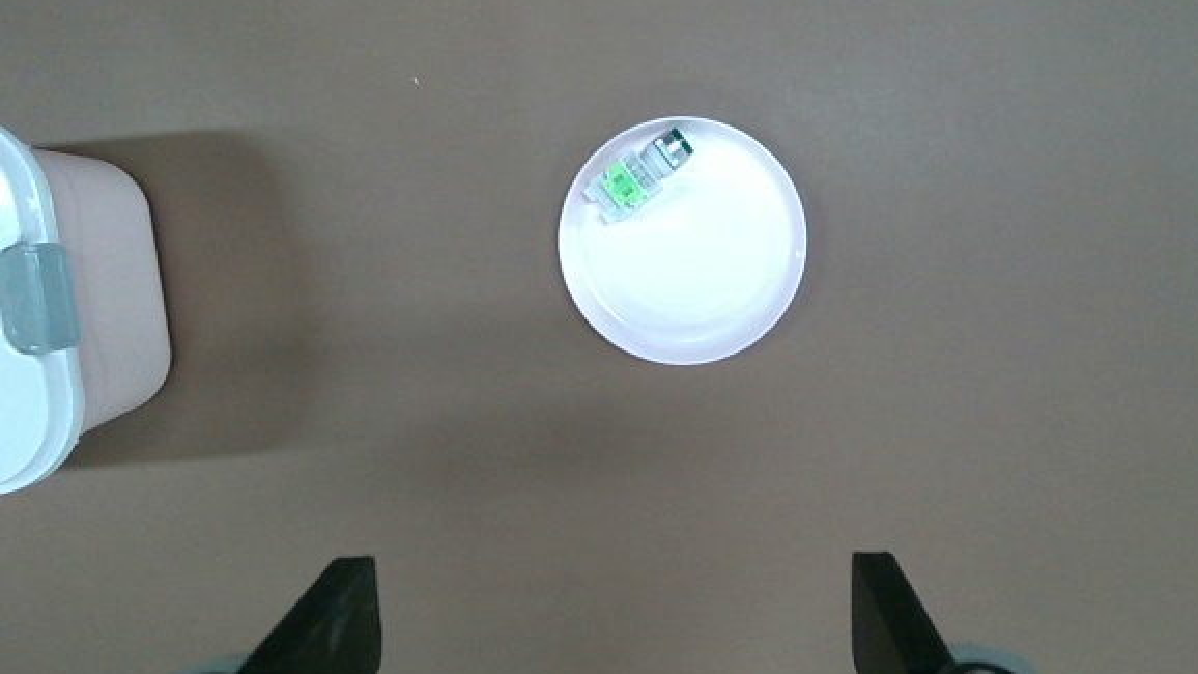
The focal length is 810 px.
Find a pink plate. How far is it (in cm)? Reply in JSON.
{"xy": [705, 293], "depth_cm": 61.4}
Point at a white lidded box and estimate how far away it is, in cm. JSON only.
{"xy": [42, 395], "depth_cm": 48.2}
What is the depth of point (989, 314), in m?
0.611
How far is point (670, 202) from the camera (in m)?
0.610
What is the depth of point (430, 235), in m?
0.623
